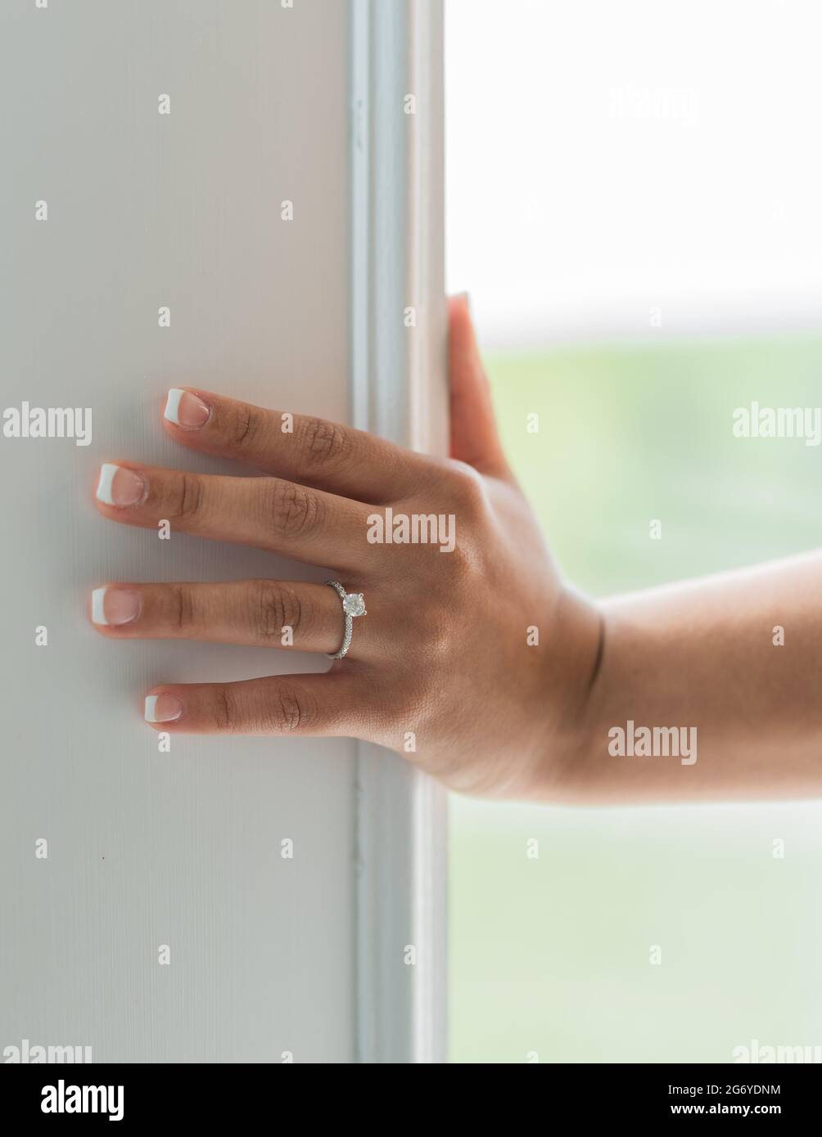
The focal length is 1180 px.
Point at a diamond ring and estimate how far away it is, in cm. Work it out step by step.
Pixel: (349, 613)
Opposite edges: (338, 581), (340, 658)
Size in pixels = √((340 − 338)² + (658 − 581)²) = 77 px
True size ≈ 1.9 cm
Depth = focal length × true size / size in pixels = 1180 × 1.9 / 77 = 29.1 cm
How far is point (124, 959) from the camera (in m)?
0.286
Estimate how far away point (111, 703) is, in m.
0.283
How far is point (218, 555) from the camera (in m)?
0.296
